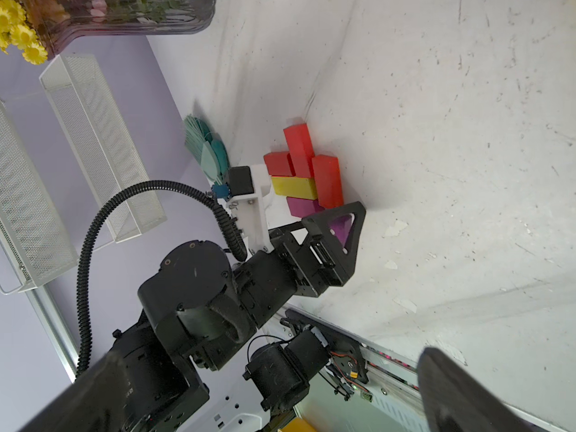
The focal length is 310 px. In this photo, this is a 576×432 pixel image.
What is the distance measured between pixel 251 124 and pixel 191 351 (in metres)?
0.31

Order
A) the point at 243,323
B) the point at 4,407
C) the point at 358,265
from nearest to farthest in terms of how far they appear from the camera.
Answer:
the point at 243,323
the point at 358,265
the point at 4,407

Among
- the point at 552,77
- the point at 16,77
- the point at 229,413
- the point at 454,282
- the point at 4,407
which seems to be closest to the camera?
the point at 552,77

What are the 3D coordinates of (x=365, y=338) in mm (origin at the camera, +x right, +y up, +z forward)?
(110, -162, 462)

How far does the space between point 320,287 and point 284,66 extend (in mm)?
232

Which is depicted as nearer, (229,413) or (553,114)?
(553,114)

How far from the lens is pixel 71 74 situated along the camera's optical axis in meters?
0.48

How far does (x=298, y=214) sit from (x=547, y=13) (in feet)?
1.01

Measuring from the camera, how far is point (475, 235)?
262 millimetres

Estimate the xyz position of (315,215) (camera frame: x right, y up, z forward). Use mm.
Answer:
(25, 2, 296)

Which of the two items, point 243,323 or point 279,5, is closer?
point 243,323

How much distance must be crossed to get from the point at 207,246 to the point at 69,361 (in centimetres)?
61.5

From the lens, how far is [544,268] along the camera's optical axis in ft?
0.77

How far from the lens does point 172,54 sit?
1.900 feet

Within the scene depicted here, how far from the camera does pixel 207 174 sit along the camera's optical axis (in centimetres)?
65.1

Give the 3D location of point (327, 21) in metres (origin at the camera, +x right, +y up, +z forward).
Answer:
(0.036, 0.168, 0.276)

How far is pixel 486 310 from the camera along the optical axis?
0.29 meters

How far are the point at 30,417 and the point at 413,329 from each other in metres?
0.77

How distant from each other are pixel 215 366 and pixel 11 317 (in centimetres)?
58.1

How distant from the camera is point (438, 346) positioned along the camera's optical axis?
35.2 cm

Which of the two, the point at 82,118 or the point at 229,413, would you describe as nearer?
the point at 229,413

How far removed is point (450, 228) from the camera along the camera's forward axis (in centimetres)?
27.6

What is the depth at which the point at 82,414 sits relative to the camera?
2.98 inches
